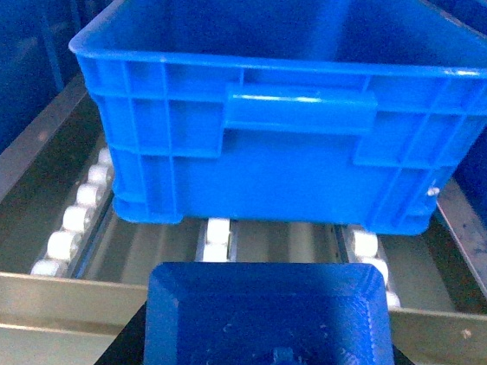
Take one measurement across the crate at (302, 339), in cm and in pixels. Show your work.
True size ≈ 4.4 cm
Endpoints: (146, 339), (390, 339)
Apparent size = 390 - 146 = 244 px
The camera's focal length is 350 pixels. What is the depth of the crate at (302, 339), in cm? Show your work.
Depth = focal length * true size / apparent size = 350 * 4.4 / 244 = 6.3 cm
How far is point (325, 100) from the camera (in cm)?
23.0
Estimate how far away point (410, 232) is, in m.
0.333
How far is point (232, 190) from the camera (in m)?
0.310
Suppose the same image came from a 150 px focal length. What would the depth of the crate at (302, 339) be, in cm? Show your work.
Depth = focal length * true size / apparent size = 150 * 4.4 / 244 = 2.7 cm
